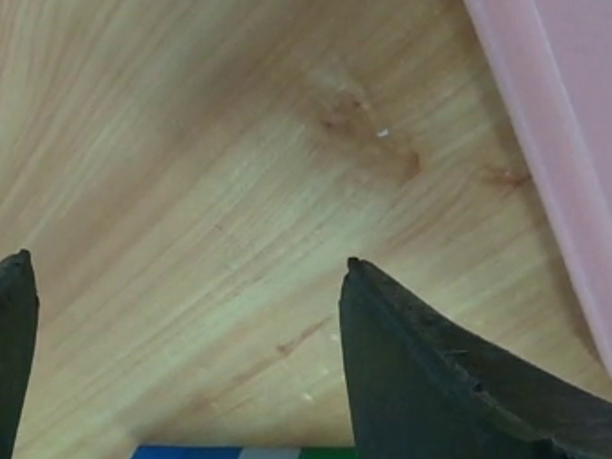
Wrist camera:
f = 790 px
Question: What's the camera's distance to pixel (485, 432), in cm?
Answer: Approximately 8.2 centimetres.

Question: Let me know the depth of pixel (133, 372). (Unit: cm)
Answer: Approximately 23.9 centimetres.

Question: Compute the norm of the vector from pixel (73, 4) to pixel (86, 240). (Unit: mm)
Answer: Approximately 68 millimetres.

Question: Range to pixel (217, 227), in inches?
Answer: Approximately 8.0 inches.

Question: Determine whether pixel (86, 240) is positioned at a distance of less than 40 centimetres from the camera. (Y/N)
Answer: Y.

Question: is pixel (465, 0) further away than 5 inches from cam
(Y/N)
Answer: Y.

